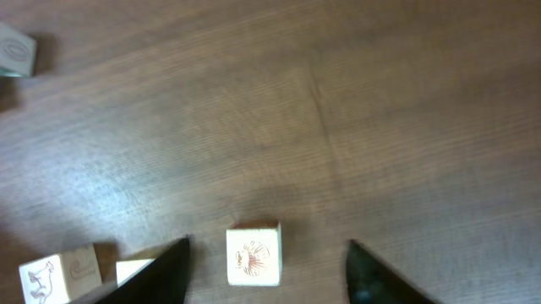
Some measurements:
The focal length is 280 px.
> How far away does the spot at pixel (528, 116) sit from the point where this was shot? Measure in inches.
7 in or so.
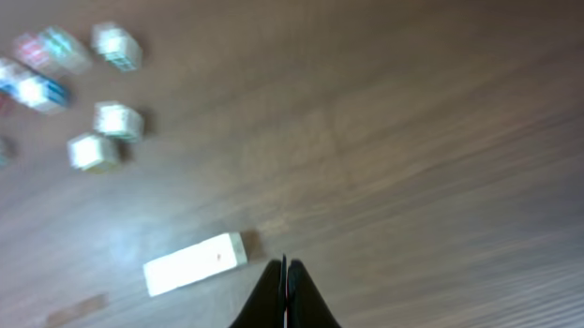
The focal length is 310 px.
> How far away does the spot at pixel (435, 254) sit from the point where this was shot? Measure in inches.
10 in or so.
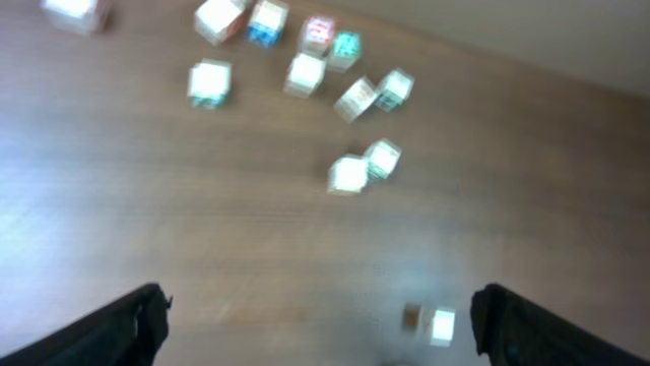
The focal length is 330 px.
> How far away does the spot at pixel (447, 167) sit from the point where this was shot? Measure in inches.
18 in or so.
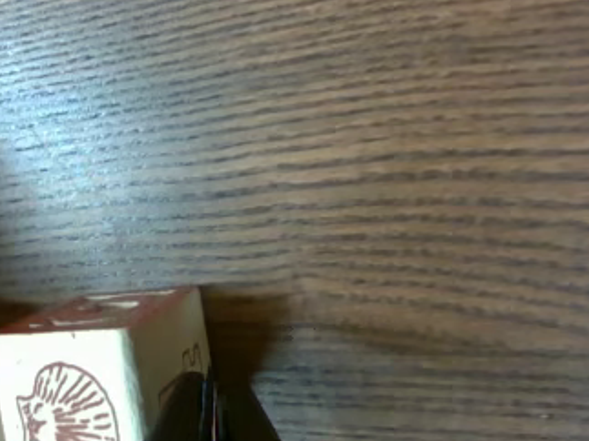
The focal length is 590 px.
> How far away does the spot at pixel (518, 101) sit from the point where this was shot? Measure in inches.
4 in or so.
